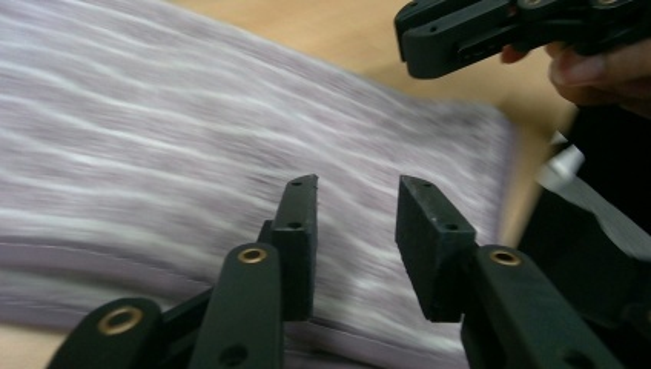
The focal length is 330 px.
Say which is more distant from the camera: the point at 306,103 or the point at 559,33.
The point at 306,103.
Which of these is closer to the viewer: the point at 378,106 or the point at 89,283?
The point at 89,283.
Which is the more faraway one, the point at 235,111 or the point at 125,212?
The point at 235,111.
Please give distance of the point at 125,212 from the point at 306,103.
4in.
distance camera the point at 17,93
5in.
What's the 3D distance the point at 17,93 to the point at 378,106?
7in.
How far would I have to move to get from the point at 89,283 to the point at 235,111 in a straight line?
4in.
